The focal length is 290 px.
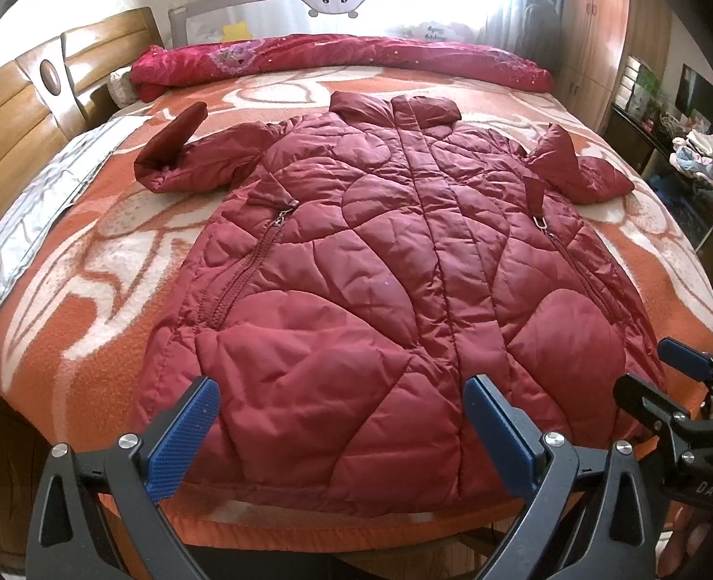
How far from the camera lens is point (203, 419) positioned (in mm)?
89

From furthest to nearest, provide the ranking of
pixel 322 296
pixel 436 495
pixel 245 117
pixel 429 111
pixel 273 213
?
pixel 245 117
pixel 429 111
pixel 273 213
pixel 322 296
pixel 436 495

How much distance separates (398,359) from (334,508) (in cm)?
11.4

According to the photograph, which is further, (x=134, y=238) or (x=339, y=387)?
(x=134, y=238)

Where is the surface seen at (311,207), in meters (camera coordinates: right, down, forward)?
(-0.045, -0.084, 0.287)

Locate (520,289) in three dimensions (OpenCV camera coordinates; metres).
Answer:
(0.142, -0.001, 0.224)

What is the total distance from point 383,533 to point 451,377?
140 mm

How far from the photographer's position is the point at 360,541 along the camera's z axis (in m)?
0.167

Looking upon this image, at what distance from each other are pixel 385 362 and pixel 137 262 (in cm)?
32.4

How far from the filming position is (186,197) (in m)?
0.372

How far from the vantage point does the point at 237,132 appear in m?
0.350

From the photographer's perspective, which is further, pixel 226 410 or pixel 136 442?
pixel 226 410

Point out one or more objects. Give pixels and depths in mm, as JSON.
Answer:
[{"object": "orange-and-white patterned blanket", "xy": [119, 267], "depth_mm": 287}]

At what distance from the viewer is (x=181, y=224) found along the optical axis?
33.5 cm

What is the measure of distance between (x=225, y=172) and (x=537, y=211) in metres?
0.414

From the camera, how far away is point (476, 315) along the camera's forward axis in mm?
212

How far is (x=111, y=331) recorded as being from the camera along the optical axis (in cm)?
23.3

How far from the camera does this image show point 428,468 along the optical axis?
0.152 m
